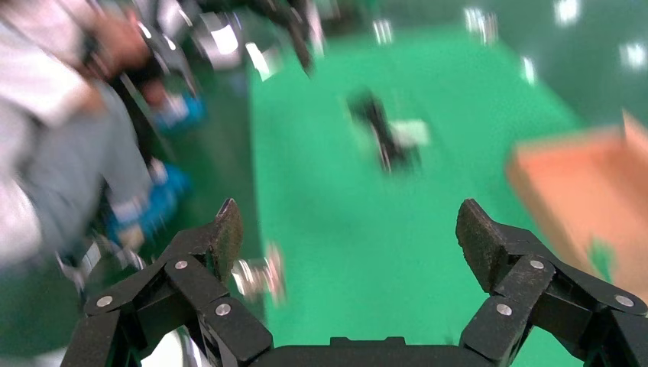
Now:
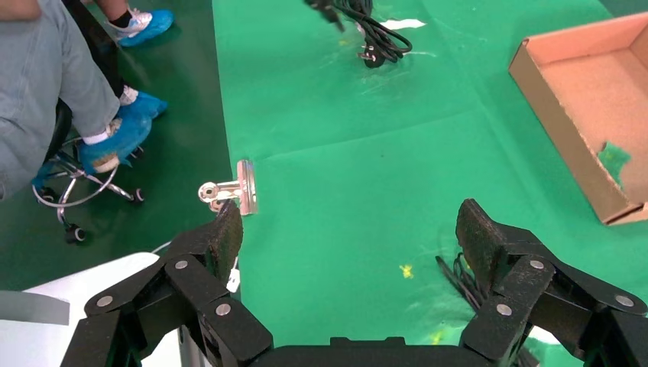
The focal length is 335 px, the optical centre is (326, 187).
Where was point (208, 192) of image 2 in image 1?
[241, 267]
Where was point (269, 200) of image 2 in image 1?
[294, 275]
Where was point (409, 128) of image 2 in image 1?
[418, 217]
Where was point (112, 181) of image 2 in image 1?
[130, 252]
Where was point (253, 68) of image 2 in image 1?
[283, 160]
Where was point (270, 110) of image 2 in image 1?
[296, 197]
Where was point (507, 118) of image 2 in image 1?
[503, 210]
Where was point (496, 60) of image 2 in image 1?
[491, 161]
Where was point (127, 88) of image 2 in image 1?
[158, 167]
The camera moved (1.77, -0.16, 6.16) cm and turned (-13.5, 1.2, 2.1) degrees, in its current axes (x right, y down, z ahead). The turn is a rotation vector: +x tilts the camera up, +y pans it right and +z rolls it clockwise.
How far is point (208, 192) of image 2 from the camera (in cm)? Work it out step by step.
Same point in image 1: (241, 267)
Lens distortion: small
Corrected for the turn = (241, 267) rotated by (13.5, -1.2, -2.1) degrees = (238, 190)
Parallax in x = 238 - 208 = 30 px
Pixels from centre = 238 - 326 = -88 px
Depth = (focal length * move right - pixels from centre * move ahead) / parallax = (335 * 1.77 - (-88) * 6.16) / 30 = (592.95 - (-542.08)) / 30 = 1135.03 / 30 = 37.8 cm
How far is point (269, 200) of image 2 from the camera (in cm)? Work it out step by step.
Same point in image 1: (294, 275)
Lens distortion: small
Corrected for the turn = (294, 275) rotated by (13.5, -1.2, -2.1) degrees = (290, 195)
Parallax in x = 290 - 269 = 21 px
Pixels from centre = 290 - 326 = -36 px
Depth = (focal length * move right - pixels from centre * move ahead) / parallax = (335 * 1.77 - (-36) * 6.16) / 21 = (592.95 - (-221.76)) / 21 = 814.71 / 21 = 38.8 cm
